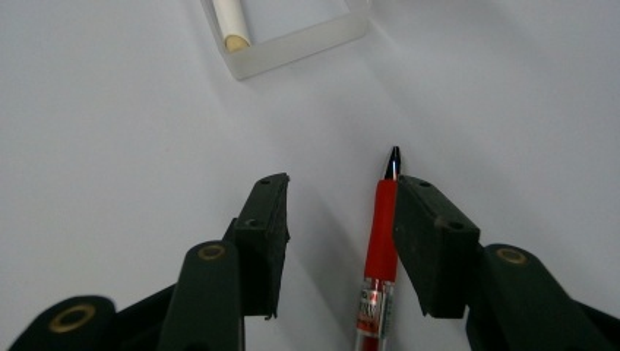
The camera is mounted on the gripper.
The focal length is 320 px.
Operator: At what distance from the camera does the spot at pixel column 315, row 65 appear, in inches?
Robot: 6.1
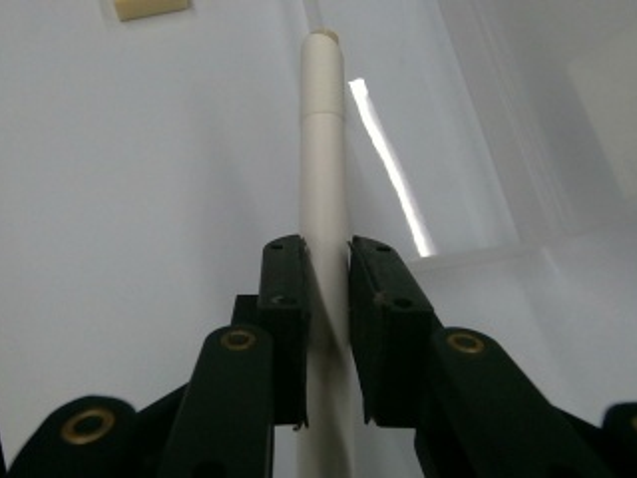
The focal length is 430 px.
Operator: At what distance from the camera does the spot at pixel column 454, row 293 appear, in inches?
Robot: 6.8
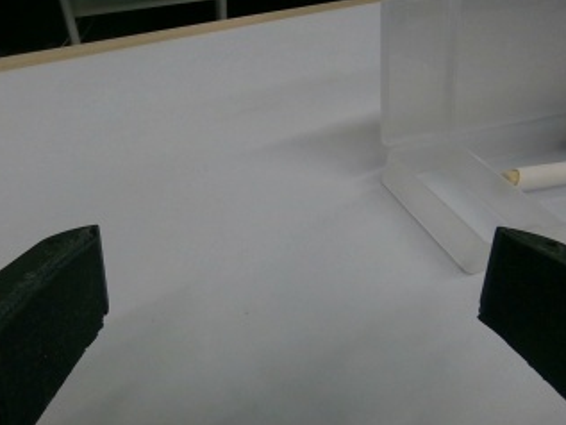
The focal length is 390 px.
Operator: At what distance from the camera does the spot at pixel column 152, row 54 appear, in inches?
Robot: 13.1
